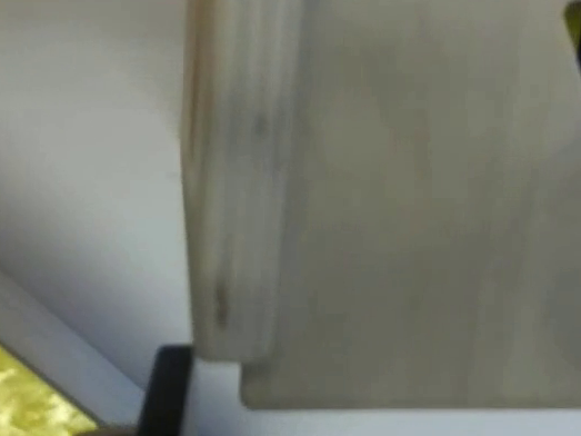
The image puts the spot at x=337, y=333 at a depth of 0.111 m.
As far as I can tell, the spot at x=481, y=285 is 0.112 m from the camera.
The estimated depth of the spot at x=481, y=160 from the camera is 0.107 m.
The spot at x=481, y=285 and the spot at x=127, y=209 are 0.134 m apart.
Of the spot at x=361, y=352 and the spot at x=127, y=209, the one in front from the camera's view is the spot at x=361, y=352.
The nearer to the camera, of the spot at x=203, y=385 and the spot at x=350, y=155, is the spot at x=350, y=155.
